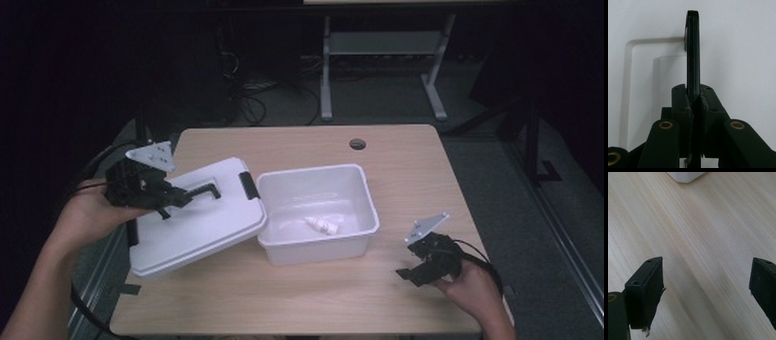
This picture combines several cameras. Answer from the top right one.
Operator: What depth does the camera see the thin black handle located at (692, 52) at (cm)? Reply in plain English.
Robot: 10.5 cm.
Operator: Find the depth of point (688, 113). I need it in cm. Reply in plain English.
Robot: Close to 7.9 cm.
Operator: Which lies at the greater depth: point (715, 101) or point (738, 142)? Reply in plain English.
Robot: Point (715, 101).
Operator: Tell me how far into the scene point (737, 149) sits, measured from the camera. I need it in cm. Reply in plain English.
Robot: About 6.2 cm.
